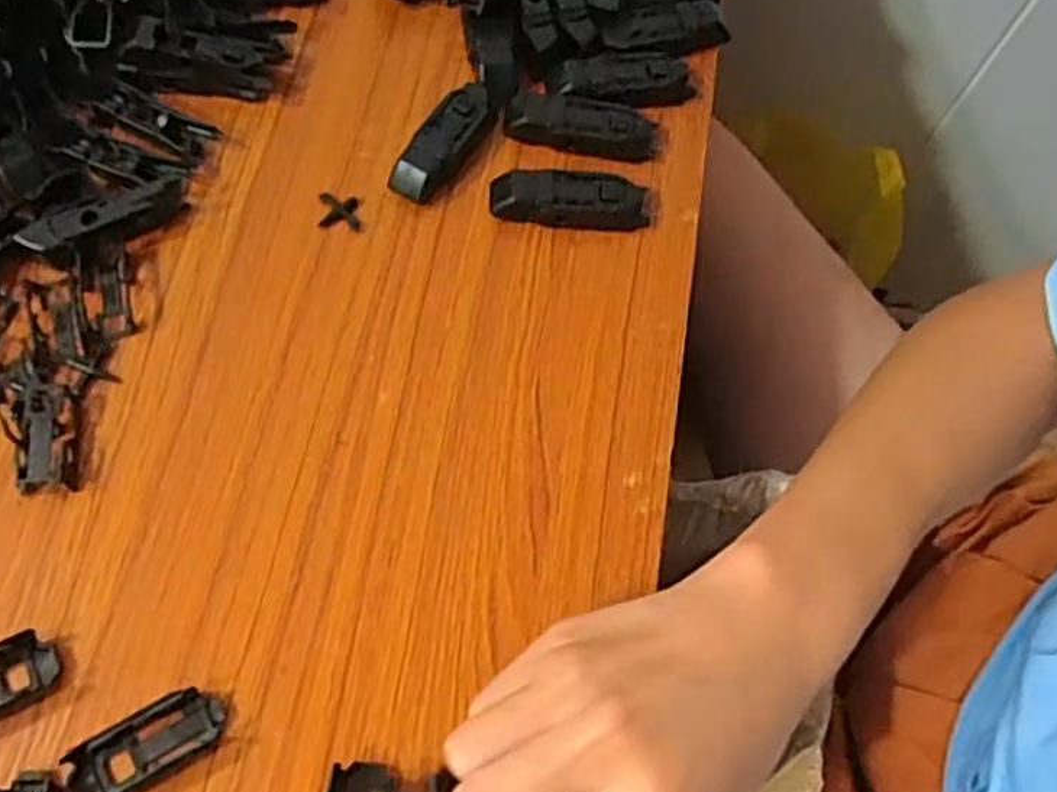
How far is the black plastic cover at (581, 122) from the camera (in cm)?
38.9
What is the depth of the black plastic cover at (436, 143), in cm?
38.7
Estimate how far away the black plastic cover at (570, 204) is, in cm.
37.5
